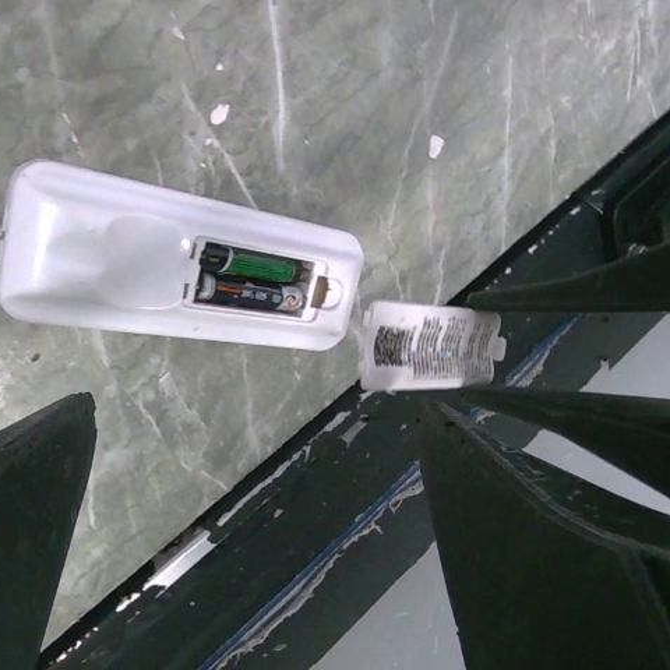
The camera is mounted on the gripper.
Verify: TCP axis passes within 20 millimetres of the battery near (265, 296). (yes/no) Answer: no
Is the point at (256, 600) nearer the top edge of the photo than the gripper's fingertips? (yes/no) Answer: no
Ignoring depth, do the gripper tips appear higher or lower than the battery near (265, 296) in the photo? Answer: lower
